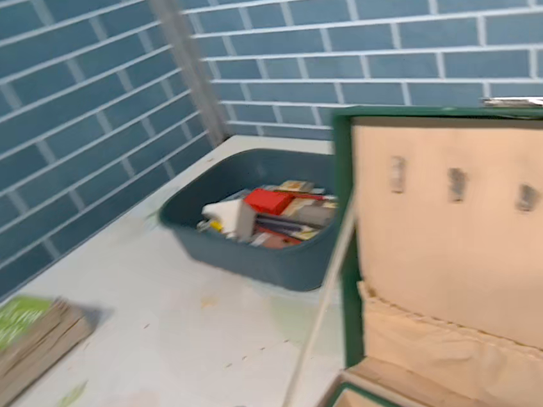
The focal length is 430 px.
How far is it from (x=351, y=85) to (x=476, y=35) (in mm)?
222

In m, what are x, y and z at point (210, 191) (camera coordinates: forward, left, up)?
(0.618, 0.071, 0.017)

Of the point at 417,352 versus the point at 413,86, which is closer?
the point at 417,352

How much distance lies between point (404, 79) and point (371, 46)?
2.64 inches

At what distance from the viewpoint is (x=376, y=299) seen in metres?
0.290

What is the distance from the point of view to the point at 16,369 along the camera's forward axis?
1.613 ft

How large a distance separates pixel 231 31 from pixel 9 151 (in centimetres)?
35.9

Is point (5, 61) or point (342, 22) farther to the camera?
point (5, 61)

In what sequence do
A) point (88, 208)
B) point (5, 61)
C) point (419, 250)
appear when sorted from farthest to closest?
point (88, 208)
point (5, 61)
point (419, 250)

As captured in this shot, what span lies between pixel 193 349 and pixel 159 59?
1.798 feet

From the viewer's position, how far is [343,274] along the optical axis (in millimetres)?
294

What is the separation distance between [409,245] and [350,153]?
0.068 m

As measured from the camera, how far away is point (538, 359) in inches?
8.59

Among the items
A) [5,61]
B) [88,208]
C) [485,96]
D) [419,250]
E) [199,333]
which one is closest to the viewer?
[419,250]

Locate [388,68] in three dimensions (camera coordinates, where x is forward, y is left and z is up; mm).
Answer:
(610, -174, 187)

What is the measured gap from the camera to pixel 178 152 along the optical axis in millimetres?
894

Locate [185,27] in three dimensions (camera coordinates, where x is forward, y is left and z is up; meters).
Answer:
(0.843, 0.145, 0.301)

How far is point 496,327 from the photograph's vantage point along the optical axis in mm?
239

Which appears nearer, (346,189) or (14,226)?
(346,189)

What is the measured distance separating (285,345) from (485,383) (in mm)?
208

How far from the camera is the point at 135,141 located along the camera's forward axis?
0.837 m

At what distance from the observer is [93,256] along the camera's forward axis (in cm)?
68.4

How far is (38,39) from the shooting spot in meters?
0.721
